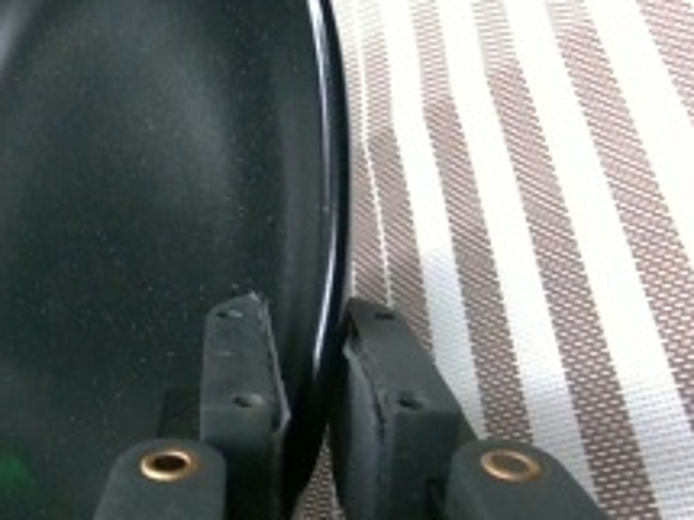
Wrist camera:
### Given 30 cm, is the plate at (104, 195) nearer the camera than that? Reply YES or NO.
YES.

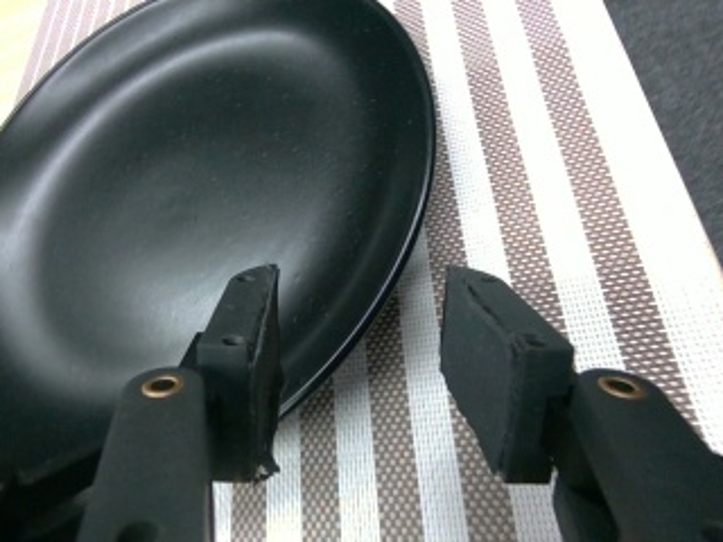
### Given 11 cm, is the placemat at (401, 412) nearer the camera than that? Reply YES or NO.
NO.

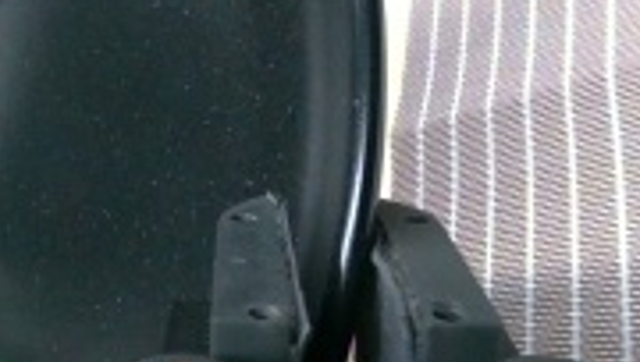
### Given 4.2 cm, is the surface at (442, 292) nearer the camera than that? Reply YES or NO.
NO.

